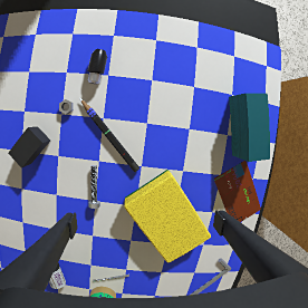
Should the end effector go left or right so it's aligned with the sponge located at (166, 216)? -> Right
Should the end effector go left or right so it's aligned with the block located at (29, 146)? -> Left
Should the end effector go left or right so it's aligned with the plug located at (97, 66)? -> Left
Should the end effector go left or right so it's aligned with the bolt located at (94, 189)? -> Left
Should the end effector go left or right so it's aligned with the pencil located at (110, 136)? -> Left
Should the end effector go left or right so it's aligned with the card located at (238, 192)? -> Right
